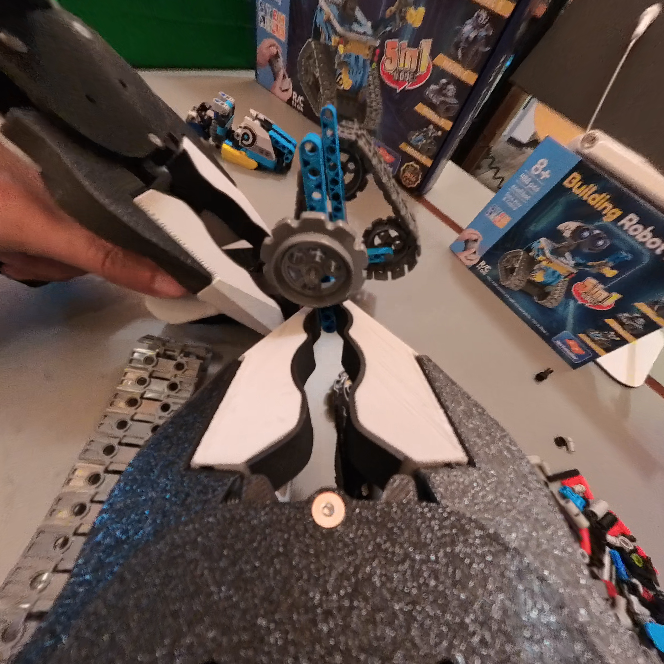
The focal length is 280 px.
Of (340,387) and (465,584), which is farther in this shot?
(340,387)

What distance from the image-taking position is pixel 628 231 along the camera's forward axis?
229 millimetres

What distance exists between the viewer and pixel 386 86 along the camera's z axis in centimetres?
32.7

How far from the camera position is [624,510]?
0.698 feet

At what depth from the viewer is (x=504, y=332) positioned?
28.5 centimetres

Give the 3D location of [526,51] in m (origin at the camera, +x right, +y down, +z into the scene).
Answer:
(0.313, -0.452, 0.449)

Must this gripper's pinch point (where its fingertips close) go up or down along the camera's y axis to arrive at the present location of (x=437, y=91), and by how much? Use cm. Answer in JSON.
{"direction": "up", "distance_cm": 24.3}

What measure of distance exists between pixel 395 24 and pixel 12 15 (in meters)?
0.338

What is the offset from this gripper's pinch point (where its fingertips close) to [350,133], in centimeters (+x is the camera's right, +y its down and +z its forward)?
(1.1, -9.7, 0.4)

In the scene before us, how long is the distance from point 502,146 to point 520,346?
332.9 centimetres

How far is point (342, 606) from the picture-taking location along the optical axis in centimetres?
4.1

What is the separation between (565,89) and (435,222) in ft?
0.509

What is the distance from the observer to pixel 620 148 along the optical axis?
220 millimetres

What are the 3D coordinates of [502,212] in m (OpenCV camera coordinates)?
(0.176, -0.124, 0.287)

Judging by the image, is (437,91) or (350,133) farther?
(437,91)

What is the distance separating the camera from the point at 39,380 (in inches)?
6.09

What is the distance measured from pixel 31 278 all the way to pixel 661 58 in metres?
0.453

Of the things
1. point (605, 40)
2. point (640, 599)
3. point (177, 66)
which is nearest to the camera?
point (640, 599)

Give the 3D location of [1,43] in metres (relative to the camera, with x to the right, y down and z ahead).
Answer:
(-0.096, -0.084, 0.081)

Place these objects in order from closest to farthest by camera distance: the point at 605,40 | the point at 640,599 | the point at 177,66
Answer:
the point at 640,599, the point at 605,40, the point at 177,66

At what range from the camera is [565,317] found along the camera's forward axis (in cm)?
27.7

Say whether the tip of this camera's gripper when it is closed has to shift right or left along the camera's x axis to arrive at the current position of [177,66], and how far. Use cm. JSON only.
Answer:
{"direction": "left", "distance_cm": 21.2}

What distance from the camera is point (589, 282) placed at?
257 millimetres

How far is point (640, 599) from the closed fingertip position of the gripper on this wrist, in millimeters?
269

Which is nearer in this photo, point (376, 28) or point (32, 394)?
point (32, 394)

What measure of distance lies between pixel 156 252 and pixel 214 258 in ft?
0.085

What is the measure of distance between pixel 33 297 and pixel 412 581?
0.250 m
